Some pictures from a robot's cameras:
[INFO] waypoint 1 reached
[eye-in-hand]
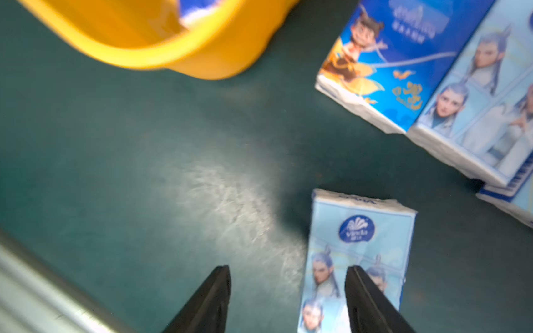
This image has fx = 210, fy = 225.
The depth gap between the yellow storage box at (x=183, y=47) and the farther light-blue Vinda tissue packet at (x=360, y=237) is 2.9 cm.
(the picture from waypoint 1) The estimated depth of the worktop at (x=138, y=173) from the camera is 16.4 cm.
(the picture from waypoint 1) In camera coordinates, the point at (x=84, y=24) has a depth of 9.4 cm.
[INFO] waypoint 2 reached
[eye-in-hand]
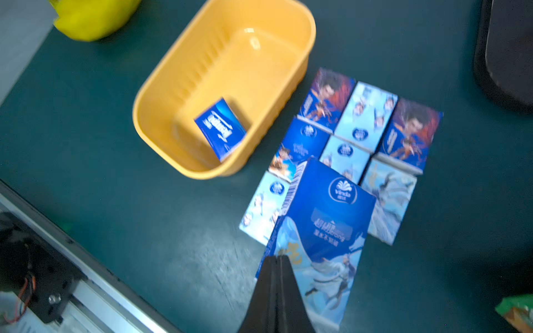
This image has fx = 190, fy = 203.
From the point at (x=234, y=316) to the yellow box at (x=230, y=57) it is 36.1 cm.
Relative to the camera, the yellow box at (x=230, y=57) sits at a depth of 31.9 cm.
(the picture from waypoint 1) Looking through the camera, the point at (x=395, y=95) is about 9.8 cm away.
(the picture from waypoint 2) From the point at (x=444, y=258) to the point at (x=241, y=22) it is 42.0 cm.
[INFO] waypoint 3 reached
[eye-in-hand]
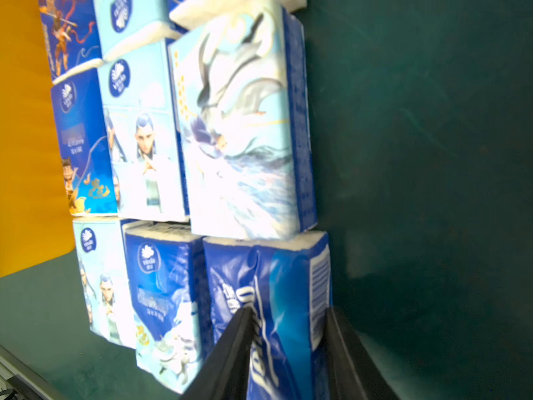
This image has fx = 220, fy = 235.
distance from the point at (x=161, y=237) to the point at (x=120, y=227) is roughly 3.7 cm
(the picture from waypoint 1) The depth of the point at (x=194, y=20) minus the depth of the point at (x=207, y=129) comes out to -3.8 cm.
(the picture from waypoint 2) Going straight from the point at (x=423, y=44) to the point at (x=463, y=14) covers 7.7 cm.
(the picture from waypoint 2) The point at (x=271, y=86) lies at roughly 29.7 cm from the camera.
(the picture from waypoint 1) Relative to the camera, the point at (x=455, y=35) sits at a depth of 9.1 cm.
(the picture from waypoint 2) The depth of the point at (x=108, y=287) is 26.6 cm.
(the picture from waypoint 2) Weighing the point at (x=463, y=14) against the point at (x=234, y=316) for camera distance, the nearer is the point at (x=234, y=316).
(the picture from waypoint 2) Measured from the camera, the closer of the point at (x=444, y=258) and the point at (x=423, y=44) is the point at (x=444, y=258).
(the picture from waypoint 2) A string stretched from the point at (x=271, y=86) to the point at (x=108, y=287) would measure 36.5 cm.
